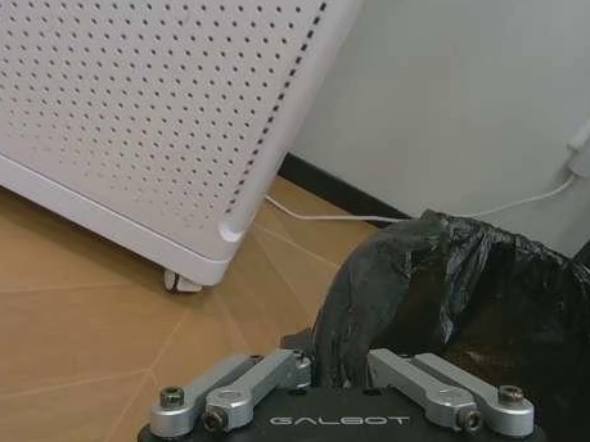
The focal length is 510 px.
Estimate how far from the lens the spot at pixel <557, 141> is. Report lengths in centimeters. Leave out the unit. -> 100.2
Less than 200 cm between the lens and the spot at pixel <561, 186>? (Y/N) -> Y.
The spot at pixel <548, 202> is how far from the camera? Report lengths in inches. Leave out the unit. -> 41.7
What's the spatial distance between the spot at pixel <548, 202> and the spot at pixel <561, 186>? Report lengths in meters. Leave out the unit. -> 0.041
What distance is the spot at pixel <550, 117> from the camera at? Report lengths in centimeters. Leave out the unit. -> 98.5
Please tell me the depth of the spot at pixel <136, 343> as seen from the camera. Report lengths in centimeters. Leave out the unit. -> 61.1
